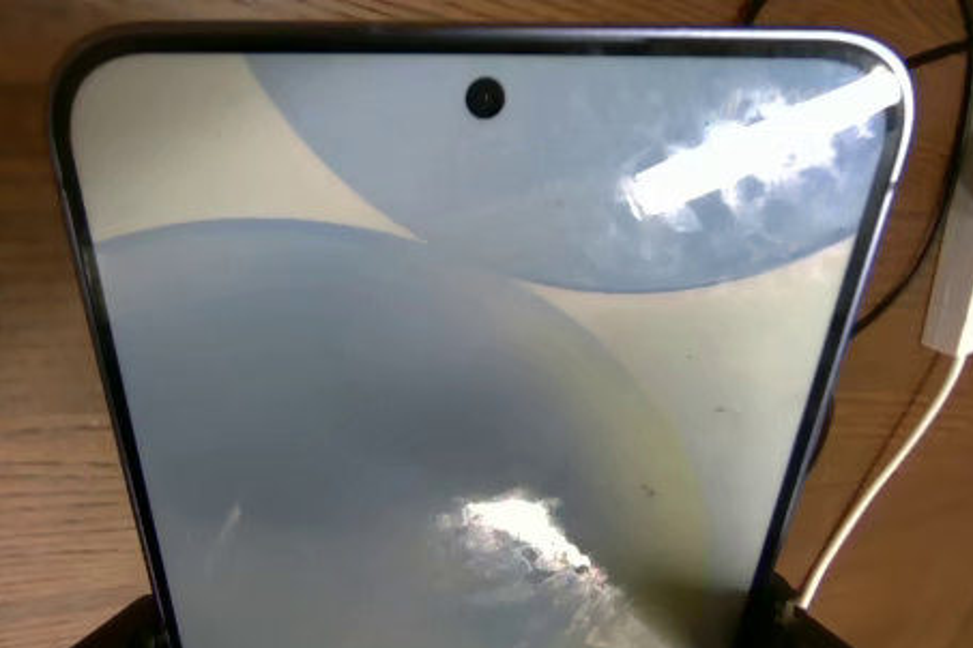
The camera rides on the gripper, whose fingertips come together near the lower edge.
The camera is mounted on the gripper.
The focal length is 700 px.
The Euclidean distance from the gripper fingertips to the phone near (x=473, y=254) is 5.5 centimeters.
